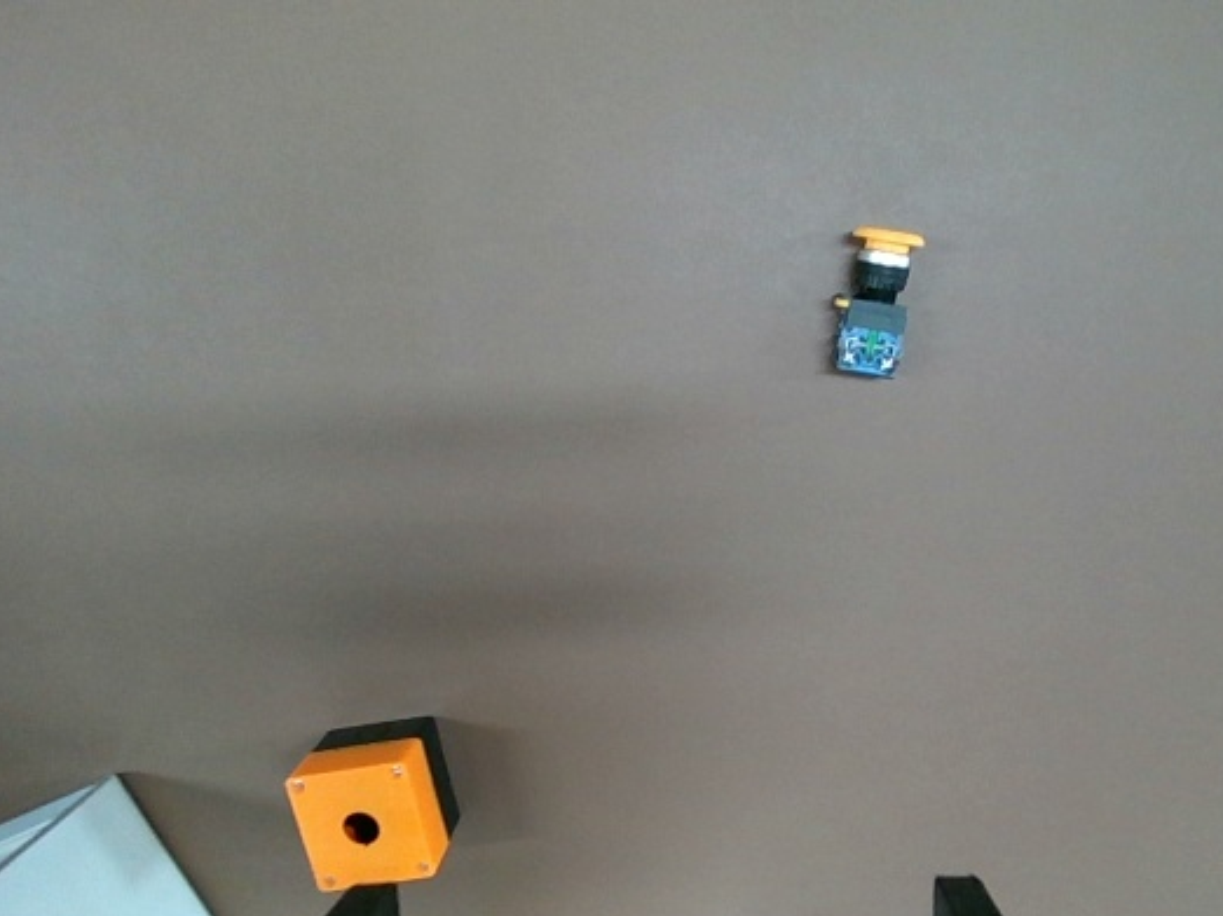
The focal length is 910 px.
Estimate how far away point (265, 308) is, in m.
0.506
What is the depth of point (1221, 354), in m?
0.526
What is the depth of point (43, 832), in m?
0.510
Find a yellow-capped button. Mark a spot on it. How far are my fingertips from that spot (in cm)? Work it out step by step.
Where the fingertips would meet: pixel (667, 896), depth ≈ 16.4 cm
Yellow-capped button: pixel (875, 308), depth ≈ 48.9 cm
Forward = object depth - fingertip depth = 48.9 - 16.4 = 32.5 cm
Right of the fingertips ≈ 9.1 cm
Down from the fingertips ≈ -19.9 cm
Total distance = √(forward² + right² + down²) = √(32.5² + 9.1² + (-19.9)²) = 39.2 cm
